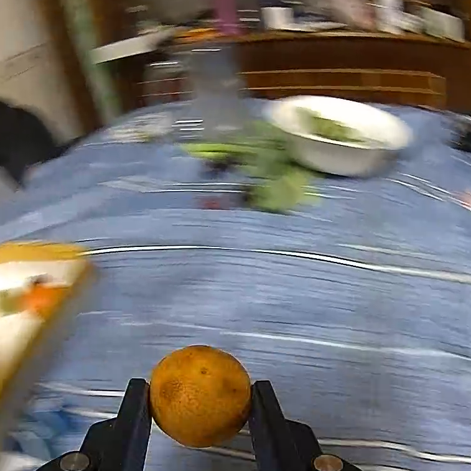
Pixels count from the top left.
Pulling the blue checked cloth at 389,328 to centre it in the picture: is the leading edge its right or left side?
left
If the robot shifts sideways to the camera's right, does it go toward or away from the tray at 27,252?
away from
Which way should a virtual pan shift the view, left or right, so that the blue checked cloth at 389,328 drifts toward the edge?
left
